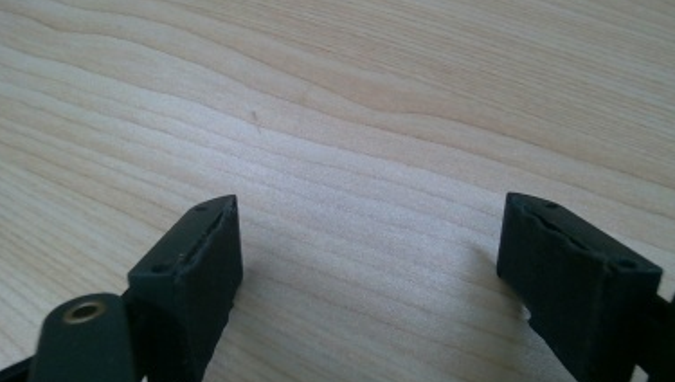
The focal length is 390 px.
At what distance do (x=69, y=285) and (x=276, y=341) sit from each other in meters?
0.060

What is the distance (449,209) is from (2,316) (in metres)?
0.128

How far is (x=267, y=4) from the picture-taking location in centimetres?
16.6

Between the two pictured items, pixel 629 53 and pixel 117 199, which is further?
pixel 629 53

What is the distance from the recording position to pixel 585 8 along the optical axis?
6.56 inches

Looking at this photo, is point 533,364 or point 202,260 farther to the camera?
point 533,364

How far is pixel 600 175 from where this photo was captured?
12.6 centimetres

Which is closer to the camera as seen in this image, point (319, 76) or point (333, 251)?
point (333, 251)

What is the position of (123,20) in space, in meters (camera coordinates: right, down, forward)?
(-0.089, -0.070, 0.160)

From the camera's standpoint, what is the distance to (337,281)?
4.27 inches

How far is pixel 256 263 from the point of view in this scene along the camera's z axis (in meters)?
0.111

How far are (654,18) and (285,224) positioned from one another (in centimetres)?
17.6

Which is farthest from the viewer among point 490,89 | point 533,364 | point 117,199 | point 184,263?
point 490,89

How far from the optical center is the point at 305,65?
0.488ft

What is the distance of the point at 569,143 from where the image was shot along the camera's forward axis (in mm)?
132

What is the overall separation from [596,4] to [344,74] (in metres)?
0.117

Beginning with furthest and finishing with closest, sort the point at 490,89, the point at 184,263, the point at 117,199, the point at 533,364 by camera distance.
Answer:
the point at 490,89, the point at 117,199, the point at 533,364, the point at 184,263

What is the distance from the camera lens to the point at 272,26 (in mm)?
159

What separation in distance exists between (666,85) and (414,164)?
0.341 feet

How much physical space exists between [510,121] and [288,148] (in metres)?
0.077

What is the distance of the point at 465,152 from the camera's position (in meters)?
0.130

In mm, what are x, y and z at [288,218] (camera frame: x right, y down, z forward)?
(-15, 8, 118)

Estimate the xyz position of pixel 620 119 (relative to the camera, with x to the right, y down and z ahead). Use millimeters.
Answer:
(99, -25, 137)
